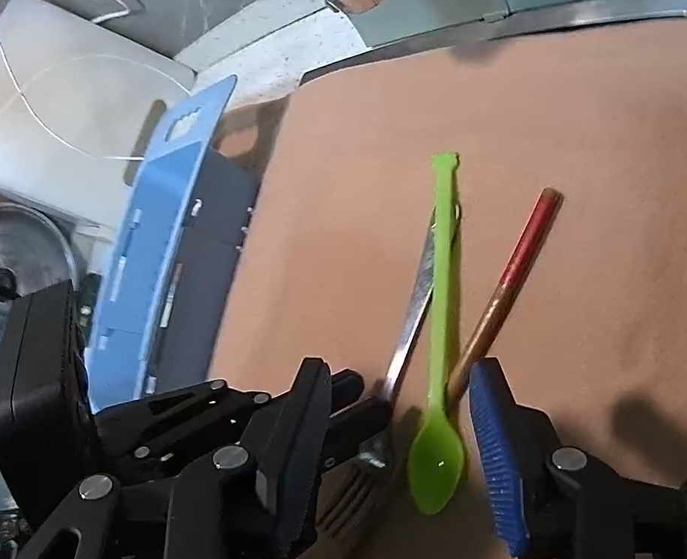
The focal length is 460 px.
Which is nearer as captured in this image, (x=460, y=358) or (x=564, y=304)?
(x=564, y=304)

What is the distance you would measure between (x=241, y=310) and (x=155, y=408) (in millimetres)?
145

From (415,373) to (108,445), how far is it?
146 millimetres

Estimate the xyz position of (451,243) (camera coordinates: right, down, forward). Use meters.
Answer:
(0.051, -0.017, 0.216)

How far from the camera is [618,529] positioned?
5.4cm

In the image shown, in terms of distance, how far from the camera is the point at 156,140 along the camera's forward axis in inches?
18.27

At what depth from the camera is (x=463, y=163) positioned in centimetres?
22.7

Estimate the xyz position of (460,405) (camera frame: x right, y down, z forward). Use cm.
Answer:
(5.0, 5.6, 19.4)

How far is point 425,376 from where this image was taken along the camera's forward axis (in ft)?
0.691

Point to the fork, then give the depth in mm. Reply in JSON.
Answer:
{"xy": [415, 299], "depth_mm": 226}

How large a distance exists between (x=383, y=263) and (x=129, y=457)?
16.2 centimetres

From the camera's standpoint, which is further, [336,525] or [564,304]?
[336,525]

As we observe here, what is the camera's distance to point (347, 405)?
221 mm

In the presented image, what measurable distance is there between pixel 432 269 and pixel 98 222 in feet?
1.875

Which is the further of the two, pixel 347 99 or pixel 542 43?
pixel 347 99

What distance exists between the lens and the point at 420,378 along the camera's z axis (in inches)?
8.37

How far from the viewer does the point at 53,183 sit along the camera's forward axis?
564 millimetres

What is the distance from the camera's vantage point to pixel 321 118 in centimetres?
34.3
